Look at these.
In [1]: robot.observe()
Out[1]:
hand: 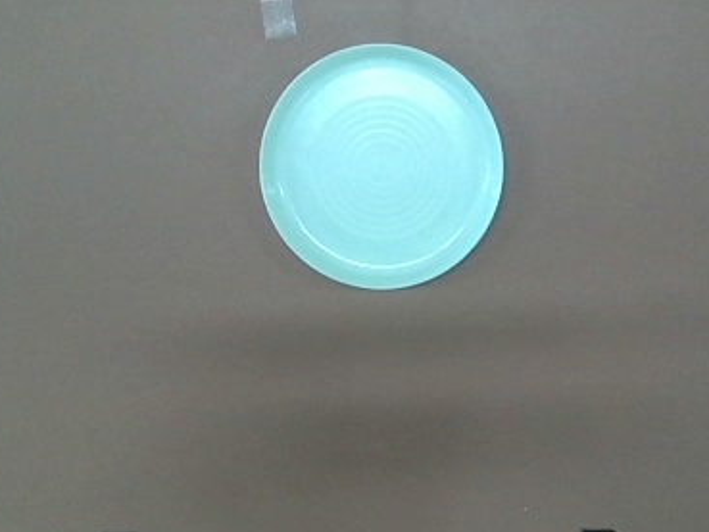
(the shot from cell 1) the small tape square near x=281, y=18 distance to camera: 56.6 cm
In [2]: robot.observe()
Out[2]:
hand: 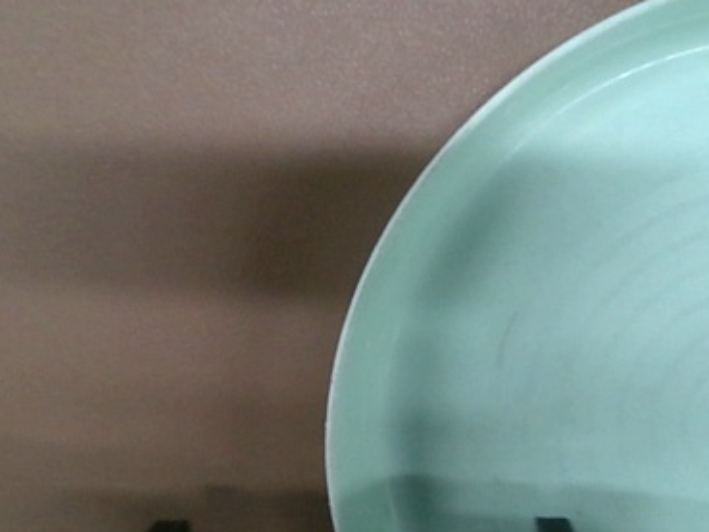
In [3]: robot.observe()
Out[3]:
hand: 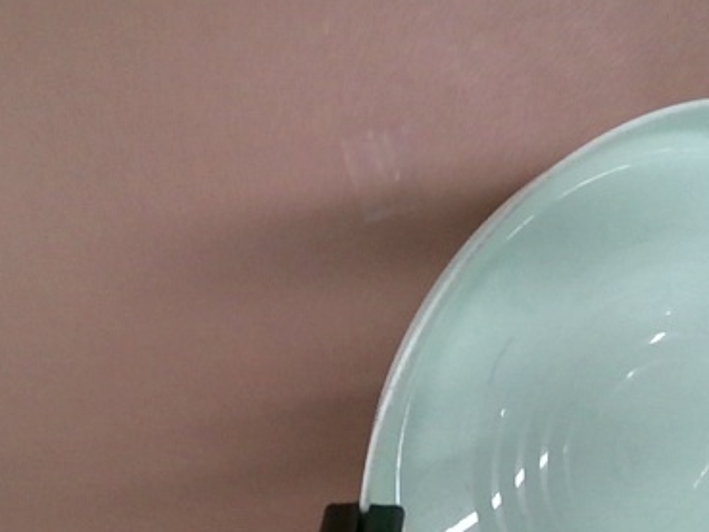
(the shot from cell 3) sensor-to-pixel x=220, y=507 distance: 29.6 cm
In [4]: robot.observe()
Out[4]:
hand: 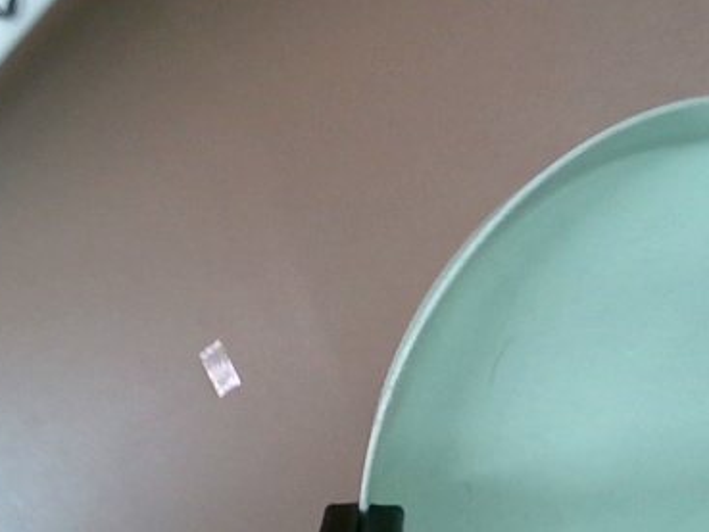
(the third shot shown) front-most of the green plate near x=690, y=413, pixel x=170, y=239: the green plate near x=690, y=413
